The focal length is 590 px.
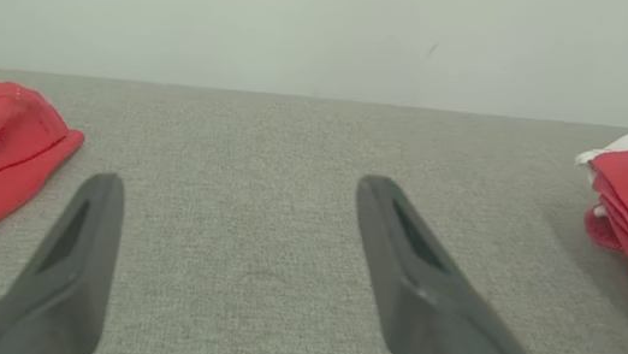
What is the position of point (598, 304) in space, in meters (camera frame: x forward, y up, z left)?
(0.309, -0.063, -0.138)

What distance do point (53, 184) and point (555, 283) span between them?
0.273 m

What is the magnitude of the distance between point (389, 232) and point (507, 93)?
669 millimetres

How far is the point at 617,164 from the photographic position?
33.3 centimetres

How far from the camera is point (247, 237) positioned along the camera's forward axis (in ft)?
0.984

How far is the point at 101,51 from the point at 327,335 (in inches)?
19.49

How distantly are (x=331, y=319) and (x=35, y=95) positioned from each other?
207 mm

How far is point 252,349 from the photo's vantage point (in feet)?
0.799

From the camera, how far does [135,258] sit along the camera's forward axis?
273 millimetres

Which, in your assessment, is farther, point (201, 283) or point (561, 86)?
point (561, 86)

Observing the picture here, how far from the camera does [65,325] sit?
7.7 centimetres

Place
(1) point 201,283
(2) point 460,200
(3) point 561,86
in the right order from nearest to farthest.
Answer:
(1) point 201,283 < (2) point 460,200 < (3) point 561,86

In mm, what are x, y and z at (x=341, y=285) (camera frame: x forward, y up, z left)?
(283, -52, -12)

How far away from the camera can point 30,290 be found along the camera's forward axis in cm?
7.5

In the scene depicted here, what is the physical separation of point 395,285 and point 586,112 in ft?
2.393

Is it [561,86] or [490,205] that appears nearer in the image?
[490,205]

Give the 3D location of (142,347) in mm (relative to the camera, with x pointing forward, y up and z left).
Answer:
(234, -71, 71)

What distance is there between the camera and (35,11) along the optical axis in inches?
23.65

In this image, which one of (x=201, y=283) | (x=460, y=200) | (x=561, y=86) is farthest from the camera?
(x=561, y=86)

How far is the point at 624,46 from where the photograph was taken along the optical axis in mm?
711

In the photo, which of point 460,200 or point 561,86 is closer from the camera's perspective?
point 460,200

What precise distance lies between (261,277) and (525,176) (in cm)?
21.6

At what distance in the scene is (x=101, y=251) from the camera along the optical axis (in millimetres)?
88
